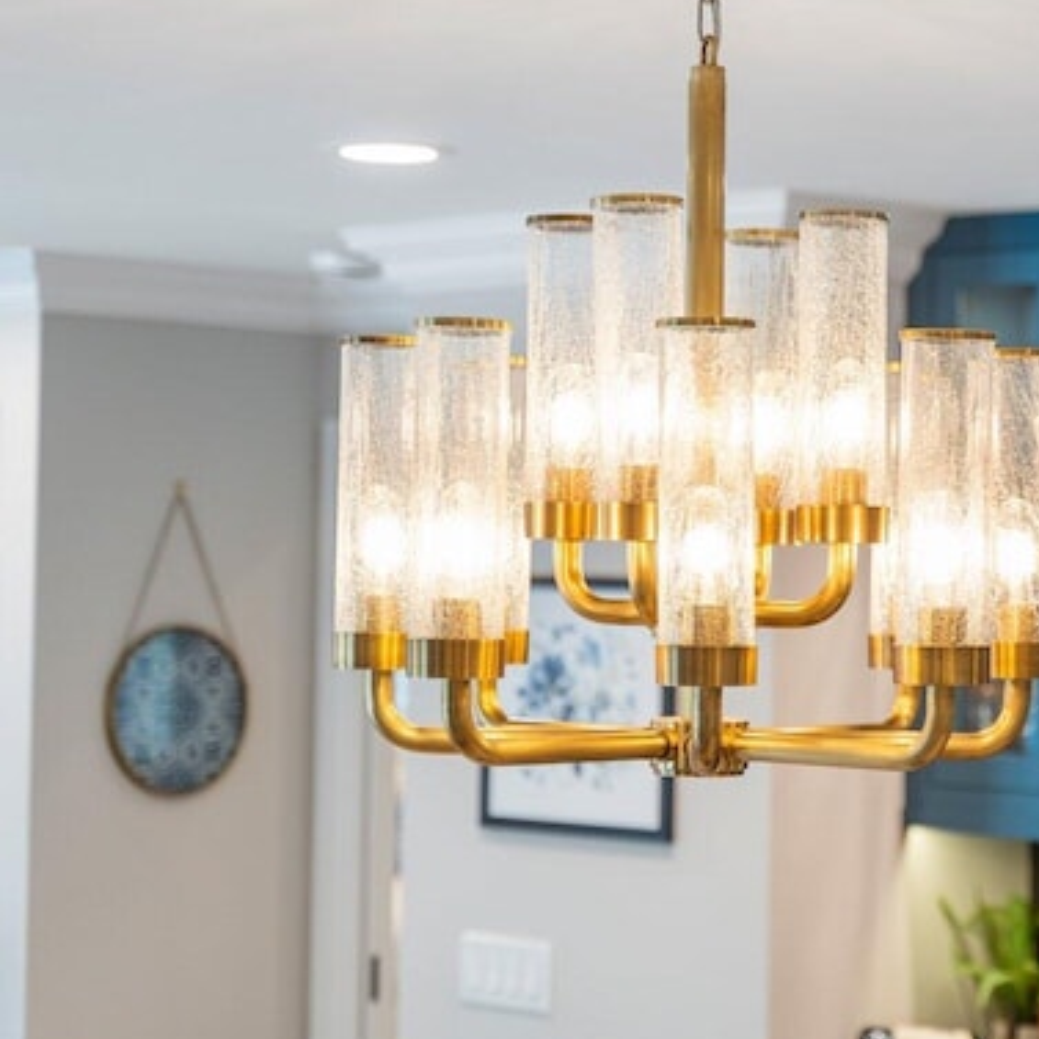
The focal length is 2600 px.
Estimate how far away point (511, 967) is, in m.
4.69
